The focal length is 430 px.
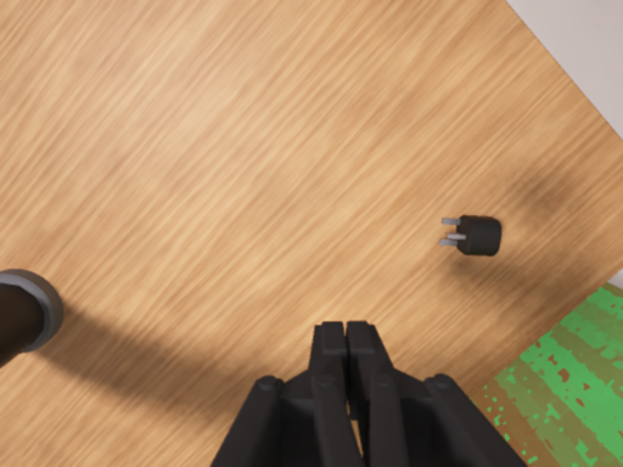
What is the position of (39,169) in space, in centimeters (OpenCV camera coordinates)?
(-27.1, -6.4, 42.6)

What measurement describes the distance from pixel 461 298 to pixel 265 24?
1.123 ft

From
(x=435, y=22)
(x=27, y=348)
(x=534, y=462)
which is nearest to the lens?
(x=435, y=22)

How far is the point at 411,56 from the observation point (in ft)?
1.331

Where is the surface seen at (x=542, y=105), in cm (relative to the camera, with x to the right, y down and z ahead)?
(22.5, -12.6, 41.8)

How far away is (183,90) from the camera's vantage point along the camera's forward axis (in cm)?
41.0

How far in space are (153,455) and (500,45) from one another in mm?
583

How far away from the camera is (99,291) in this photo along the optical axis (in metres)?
0.458

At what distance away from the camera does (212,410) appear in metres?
0.494

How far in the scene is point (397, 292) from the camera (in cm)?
46.2

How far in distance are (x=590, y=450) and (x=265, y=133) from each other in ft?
2.435

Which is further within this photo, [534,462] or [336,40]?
[534,462]

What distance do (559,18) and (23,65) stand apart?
133.1 centimetres

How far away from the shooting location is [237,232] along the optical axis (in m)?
0.444

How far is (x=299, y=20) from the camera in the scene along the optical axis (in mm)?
397

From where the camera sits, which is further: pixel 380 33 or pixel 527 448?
pixel 527 448

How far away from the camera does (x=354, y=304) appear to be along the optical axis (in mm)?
465
